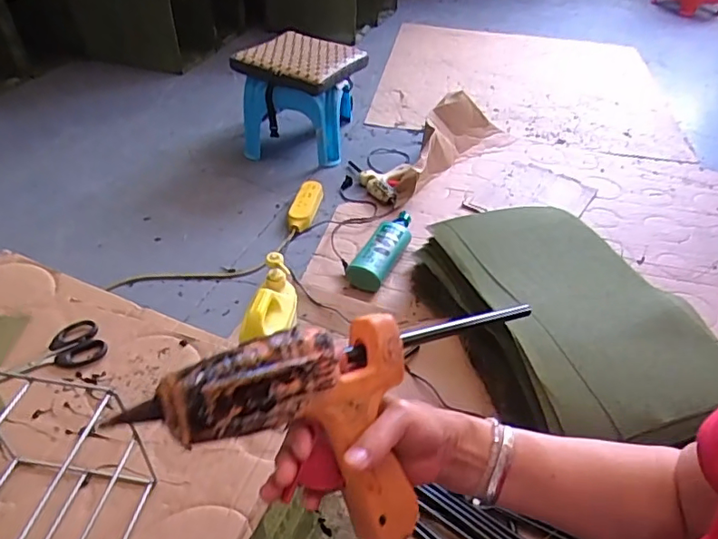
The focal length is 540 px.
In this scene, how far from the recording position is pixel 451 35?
242.0 cm

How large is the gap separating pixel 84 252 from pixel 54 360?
0.782 m

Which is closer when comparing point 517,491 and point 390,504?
point 390,504

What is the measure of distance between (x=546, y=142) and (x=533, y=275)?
0.865m

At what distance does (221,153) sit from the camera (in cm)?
165.7

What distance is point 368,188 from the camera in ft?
4.879

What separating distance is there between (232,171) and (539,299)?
0.972 meters

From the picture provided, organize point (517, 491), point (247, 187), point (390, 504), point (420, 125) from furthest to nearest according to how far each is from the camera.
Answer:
point (420, 125) > point (247, 187) > point (517, 491) > point (390, 504)

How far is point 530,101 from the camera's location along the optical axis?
1956mm

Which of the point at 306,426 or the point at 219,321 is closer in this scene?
the point at 306,426

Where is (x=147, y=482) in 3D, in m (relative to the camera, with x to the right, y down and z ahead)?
(-0.194, 0.196, 0.494)

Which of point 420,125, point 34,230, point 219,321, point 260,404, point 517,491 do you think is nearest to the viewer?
point 260,404

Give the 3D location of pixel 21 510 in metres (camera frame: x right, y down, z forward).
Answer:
(-0.297, 0.212, 0.477)

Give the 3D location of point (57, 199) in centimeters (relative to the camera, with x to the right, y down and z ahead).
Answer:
(-77.1, -17.7, 144.4)

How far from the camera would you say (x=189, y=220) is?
138.7 cm

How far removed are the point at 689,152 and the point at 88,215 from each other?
1776 millimetres

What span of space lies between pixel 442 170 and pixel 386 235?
404mm

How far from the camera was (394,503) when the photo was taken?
362mm

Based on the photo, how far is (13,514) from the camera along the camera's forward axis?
473 mm

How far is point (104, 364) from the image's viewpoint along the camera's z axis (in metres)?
0.599

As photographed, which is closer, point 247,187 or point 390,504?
point 390,504

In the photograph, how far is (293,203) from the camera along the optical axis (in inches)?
55.38

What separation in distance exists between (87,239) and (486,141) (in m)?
1.152
